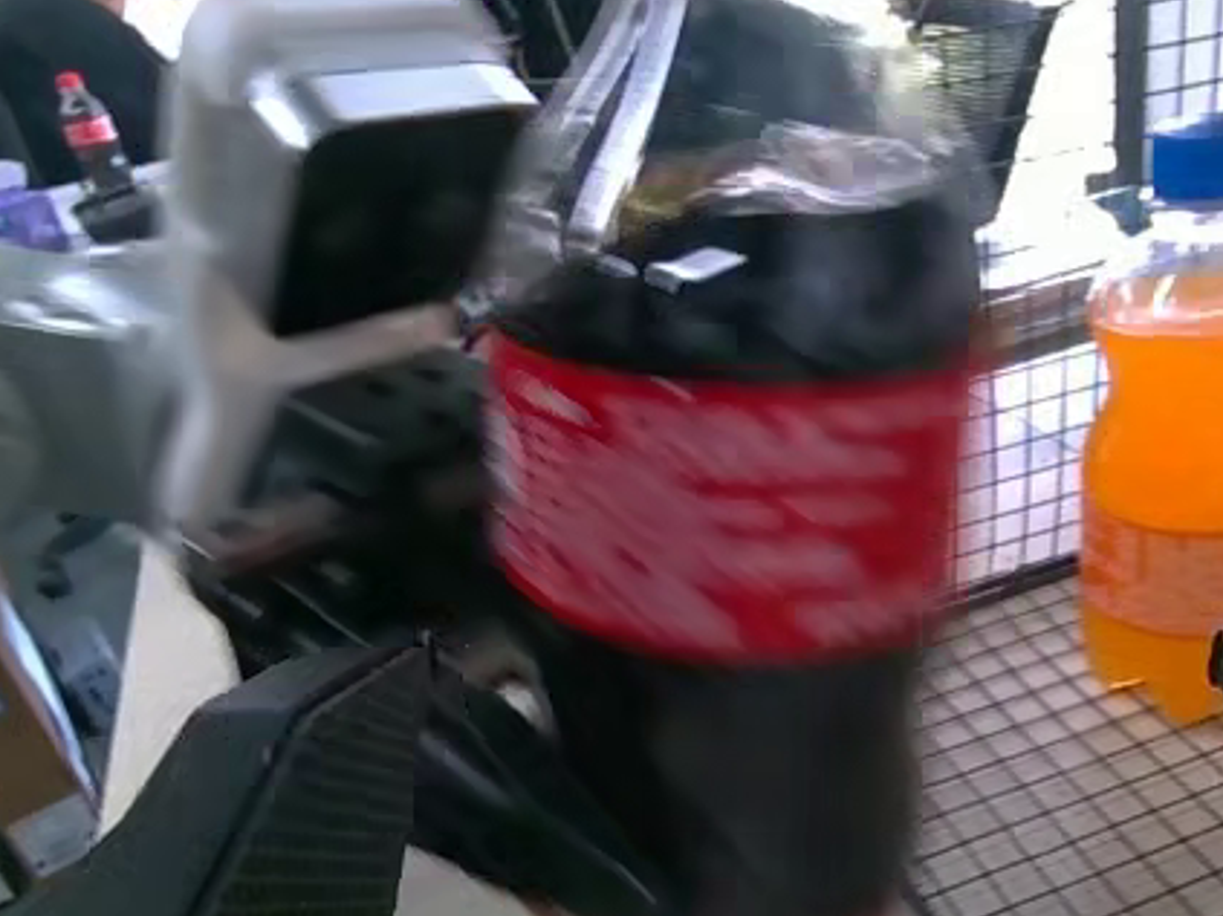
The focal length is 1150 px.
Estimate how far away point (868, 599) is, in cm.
12.7
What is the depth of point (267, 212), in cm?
15.8
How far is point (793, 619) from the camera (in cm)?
12.5
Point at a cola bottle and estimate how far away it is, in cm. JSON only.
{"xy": [732, 284], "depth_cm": 11.2}
